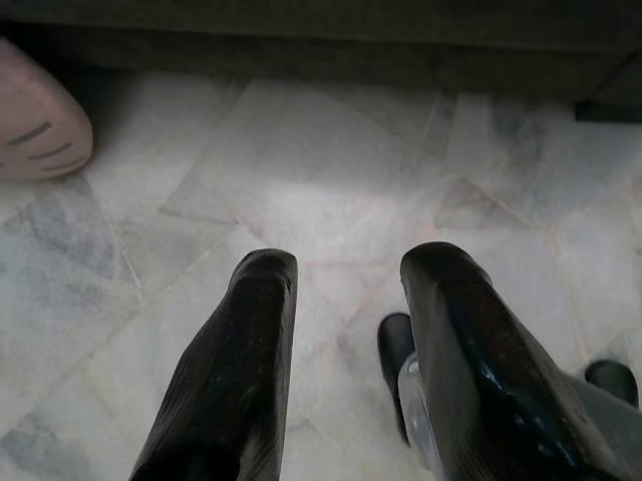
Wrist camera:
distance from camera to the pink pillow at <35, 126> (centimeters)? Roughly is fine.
~60 cm.
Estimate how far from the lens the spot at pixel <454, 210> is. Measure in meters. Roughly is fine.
~0.65 m.
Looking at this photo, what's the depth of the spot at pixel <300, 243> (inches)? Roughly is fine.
~27 in.
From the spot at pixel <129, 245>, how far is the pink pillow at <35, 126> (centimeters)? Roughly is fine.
~23 cm.
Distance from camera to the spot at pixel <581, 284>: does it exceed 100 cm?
No.
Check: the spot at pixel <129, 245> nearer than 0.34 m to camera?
No.
